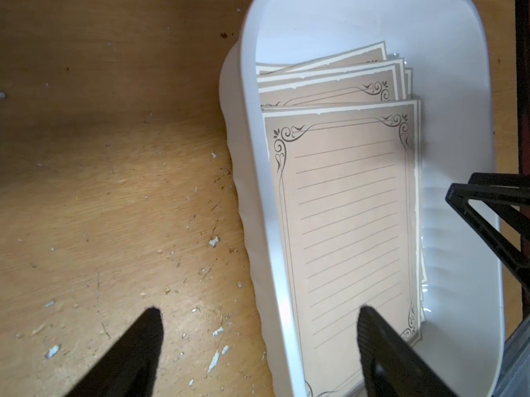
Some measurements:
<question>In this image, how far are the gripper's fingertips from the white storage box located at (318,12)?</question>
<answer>16.2cm.</answer>
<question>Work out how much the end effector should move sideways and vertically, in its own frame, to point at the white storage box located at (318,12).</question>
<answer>Right by 4.0cm, up by 9.2cm.</answer>
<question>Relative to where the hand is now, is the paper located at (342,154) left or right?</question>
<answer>Right.</answer>
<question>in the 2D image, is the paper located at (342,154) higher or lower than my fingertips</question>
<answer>Higher.</answer>
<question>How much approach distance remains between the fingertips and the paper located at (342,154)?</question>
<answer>15.7cm.</answer>
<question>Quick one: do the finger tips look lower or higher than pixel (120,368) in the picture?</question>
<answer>Higher.</answer>
